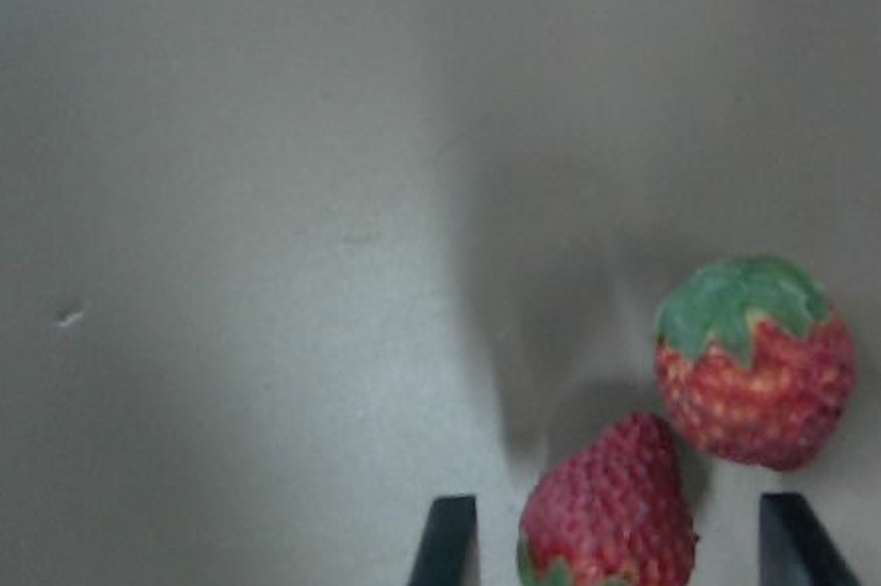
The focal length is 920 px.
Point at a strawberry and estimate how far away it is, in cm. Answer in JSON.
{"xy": [608, 537], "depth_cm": 14.5}
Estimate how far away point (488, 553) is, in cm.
17.6
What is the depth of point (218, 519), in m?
0.181
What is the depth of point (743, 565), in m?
0.170
